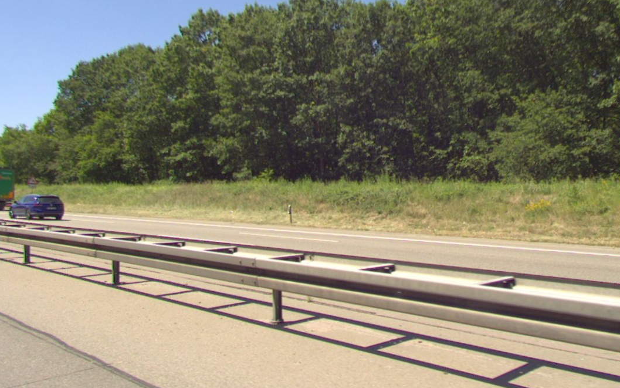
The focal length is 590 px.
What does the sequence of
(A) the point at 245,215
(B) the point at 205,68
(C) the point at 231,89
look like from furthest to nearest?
(B) the point at 205,68 > (C) the point at 231,89 > (A) the point at 245,215

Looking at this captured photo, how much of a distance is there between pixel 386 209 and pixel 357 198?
3.48 m

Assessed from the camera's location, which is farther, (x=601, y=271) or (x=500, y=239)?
(x=500, y=239)

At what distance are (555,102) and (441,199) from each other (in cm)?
1089

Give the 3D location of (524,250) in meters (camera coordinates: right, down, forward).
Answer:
(7.36, 1.91, 19.48)

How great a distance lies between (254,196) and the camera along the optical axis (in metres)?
44.1

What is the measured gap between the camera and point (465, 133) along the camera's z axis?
47.8 metres

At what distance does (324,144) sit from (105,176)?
38.1 m

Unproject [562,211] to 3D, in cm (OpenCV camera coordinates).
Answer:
(1151, 77, 2568)

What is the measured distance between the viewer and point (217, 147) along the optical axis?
61.8 metres

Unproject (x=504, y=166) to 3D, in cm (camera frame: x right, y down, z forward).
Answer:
(1411, -191, 4129)

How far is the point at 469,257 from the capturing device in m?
15.9

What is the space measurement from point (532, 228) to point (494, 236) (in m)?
1.72

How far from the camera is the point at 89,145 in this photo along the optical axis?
81.4m

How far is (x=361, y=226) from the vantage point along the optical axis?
105ft

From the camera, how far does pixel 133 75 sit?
256 ft

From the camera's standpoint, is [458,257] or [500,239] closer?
[458,257]

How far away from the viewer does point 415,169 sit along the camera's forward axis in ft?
174

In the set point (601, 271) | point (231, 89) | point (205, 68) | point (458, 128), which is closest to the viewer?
point (601, 271)

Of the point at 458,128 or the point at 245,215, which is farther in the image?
the point at 458,128

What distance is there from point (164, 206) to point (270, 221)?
15801 millimetres

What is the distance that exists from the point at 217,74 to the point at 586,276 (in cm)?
5529

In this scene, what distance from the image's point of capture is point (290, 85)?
55.4 metres
